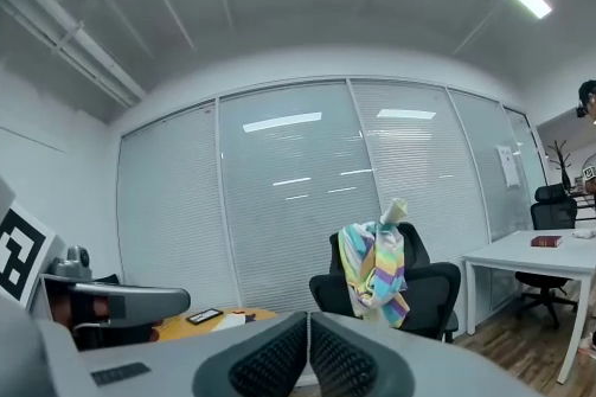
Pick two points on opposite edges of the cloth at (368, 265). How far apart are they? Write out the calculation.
Real size ~ 15.7 cm
Edge pixels: (342, 266), (403, 264)
Apparent size = sqrt((403 - 342)**2 + (266 - 264)**2) = 61 px
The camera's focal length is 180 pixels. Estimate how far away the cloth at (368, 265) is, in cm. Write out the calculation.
Distance from the camera = focal length * real size / apparent size = 180 * 15.7 / 61 = 46.3 cm
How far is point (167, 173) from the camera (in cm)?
108.3
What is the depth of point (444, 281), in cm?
42.8
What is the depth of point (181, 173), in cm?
109.0
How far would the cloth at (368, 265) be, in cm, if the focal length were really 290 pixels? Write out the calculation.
Distance from the camera = focal length * real size / apparent size = 290 * 15.7 / 61 = 74.6 cm
